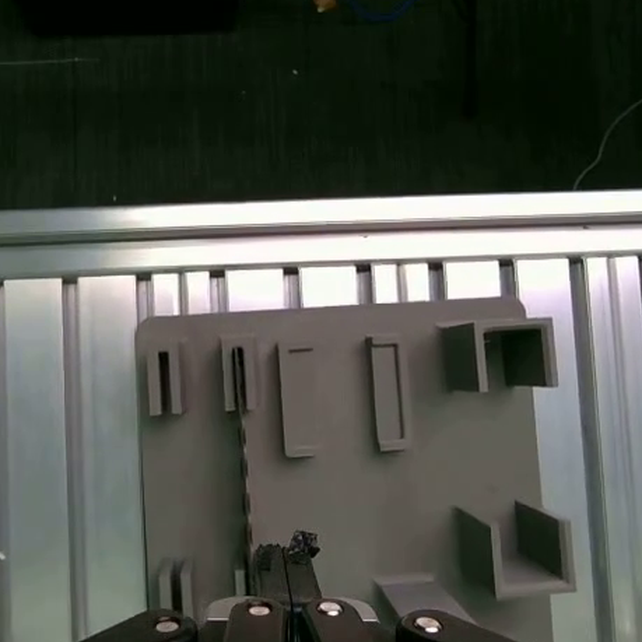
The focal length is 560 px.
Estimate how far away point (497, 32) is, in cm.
117.2
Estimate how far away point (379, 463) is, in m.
0.29
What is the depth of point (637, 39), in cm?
118.3
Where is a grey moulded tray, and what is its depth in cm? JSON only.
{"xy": [372, 427], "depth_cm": 28.9}
